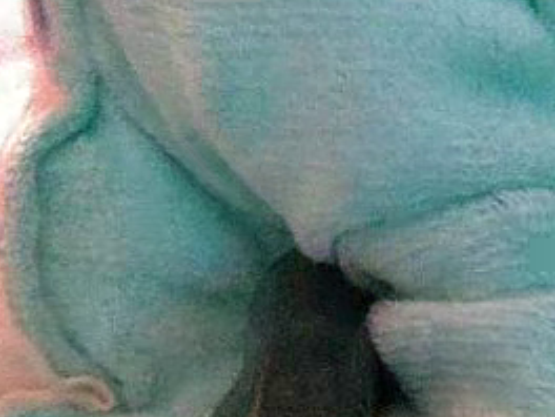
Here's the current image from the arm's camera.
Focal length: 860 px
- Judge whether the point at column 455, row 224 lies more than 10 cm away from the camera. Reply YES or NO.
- NO
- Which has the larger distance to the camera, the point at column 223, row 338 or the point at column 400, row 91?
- The point at column 223, row 338
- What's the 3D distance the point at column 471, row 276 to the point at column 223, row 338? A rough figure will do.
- 4 cm
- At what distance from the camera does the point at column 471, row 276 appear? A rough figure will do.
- 7 cm
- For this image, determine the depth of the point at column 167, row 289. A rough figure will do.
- 10 cm
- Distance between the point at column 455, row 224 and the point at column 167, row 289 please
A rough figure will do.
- 4 cm
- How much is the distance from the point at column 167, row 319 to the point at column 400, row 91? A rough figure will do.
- 5 cm
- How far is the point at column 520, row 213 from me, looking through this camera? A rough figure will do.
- 7 cm
